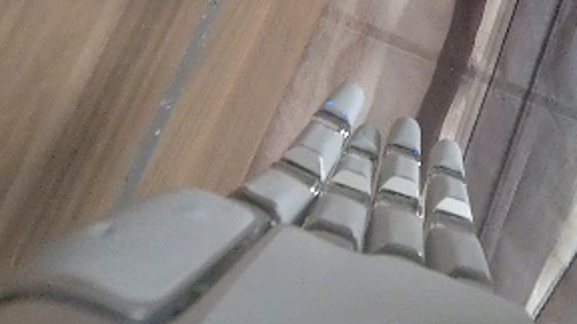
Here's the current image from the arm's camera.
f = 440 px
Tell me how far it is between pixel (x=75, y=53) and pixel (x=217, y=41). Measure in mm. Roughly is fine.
119
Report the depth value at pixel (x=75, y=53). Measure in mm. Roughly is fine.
203
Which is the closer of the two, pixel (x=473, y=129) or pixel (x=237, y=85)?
pixel (x=237, y=85)
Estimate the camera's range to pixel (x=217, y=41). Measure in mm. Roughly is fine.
312
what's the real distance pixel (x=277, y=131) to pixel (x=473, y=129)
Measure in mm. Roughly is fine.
230
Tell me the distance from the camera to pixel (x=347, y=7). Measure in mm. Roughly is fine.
529
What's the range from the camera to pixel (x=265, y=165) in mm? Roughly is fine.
545
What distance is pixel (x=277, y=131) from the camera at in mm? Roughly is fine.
545
